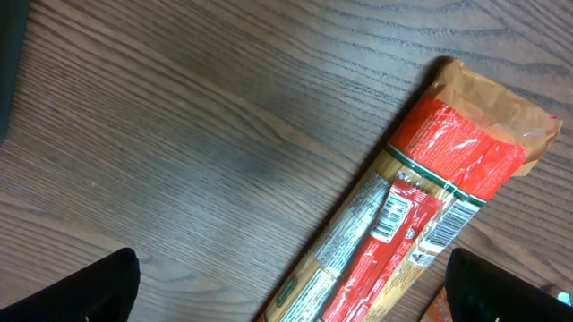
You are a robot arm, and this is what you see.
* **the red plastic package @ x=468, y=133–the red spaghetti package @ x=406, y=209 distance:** 6.0 centimeters
